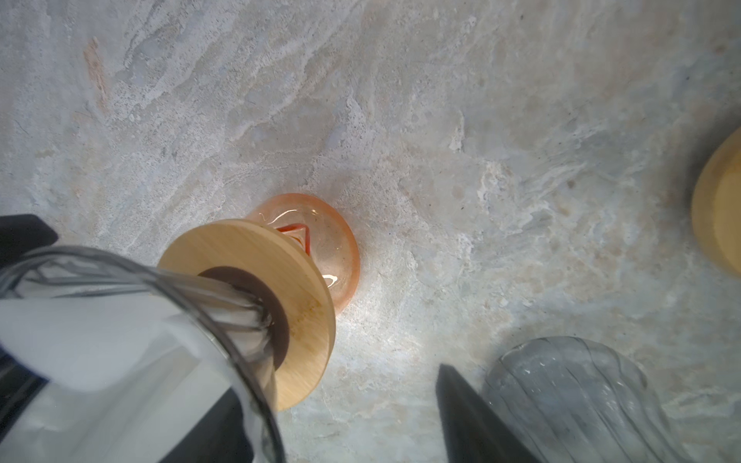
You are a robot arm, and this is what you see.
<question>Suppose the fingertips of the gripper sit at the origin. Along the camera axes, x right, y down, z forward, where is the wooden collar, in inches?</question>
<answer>(-1.8, -1.7, 1.1)</answer>
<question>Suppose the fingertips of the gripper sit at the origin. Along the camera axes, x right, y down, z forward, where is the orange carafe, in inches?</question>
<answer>(-0.3, -1.5, 4.6)</answer>
